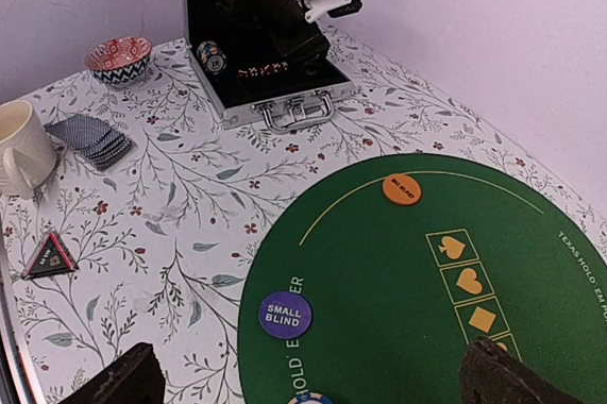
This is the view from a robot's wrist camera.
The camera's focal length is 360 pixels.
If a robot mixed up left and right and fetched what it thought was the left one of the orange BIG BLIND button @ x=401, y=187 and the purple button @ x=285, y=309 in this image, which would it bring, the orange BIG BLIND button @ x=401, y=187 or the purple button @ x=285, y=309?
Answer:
the orange BIG BLIND button
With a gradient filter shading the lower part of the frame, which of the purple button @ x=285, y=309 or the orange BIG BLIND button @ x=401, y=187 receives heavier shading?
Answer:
the purple button
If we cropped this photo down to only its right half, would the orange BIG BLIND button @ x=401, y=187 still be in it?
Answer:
yes
